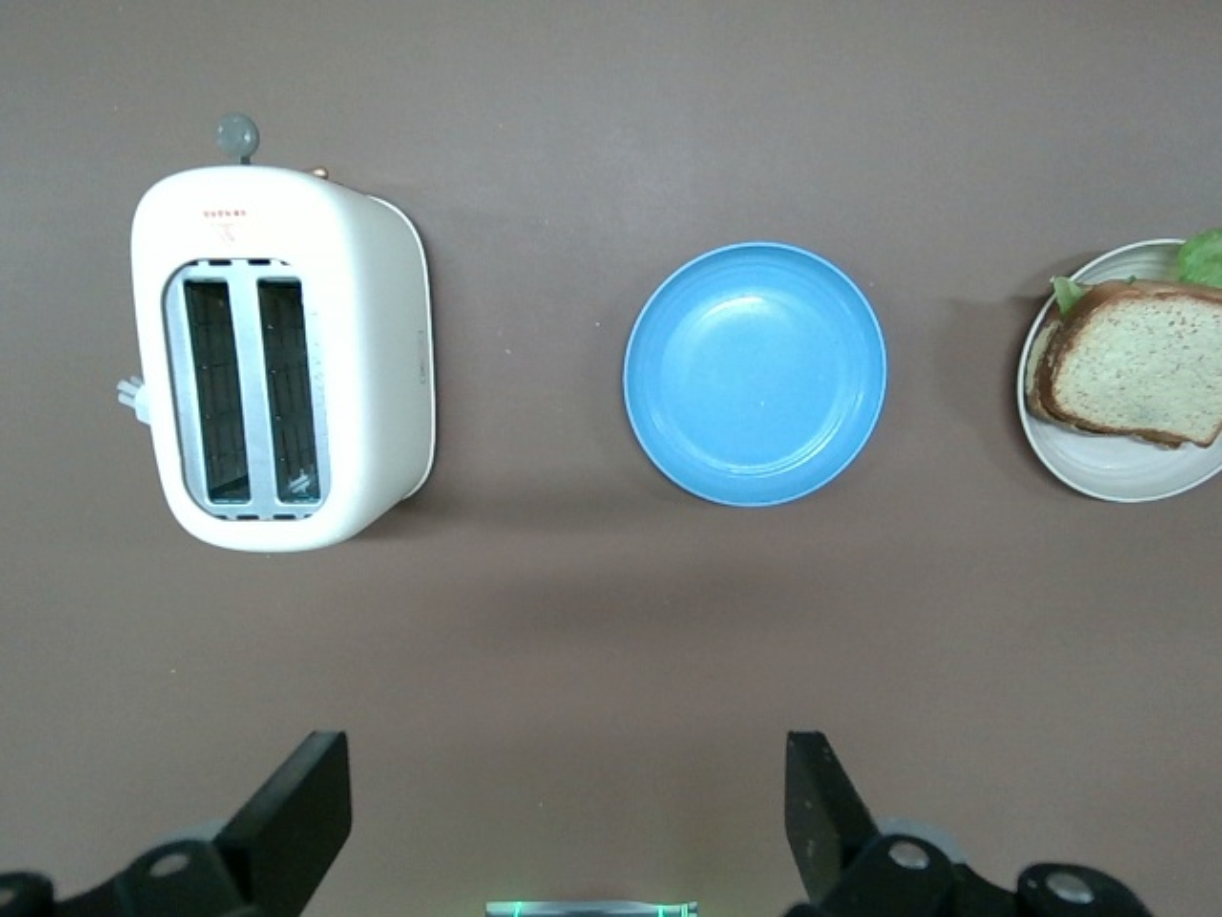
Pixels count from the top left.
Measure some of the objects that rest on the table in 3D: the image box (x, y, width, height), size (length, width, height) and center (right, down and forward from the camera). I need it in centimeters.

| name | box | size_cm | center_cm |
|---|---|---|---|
| white toaster | [120, 164, 315, 388] | [22.1, 21.9, 16.5] | [-21.1, -7.5, 50.0] |
| blue plate | [624, 243, 262, 263] | [19.5, 19.5, 1.8] | [11.0, -6.3, 57.3] |

